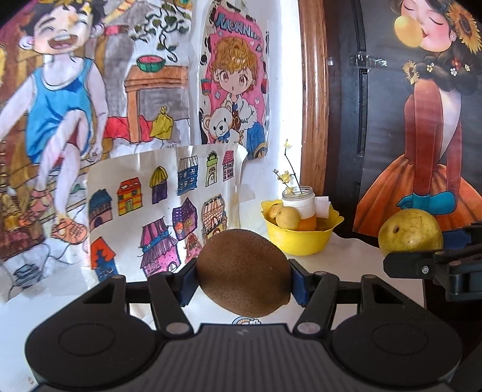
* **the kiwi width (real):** 5.9 cm
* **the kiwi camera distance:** 11.4 cm
